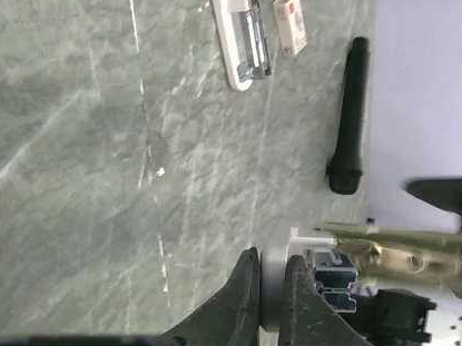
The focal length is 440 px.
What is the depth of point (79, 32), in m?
0.22
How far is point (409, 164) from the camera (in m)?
0.86
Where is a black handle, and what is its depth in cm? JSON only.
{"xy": [344, 169], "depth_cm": 58.8}
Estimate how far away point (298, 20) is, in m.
0.43
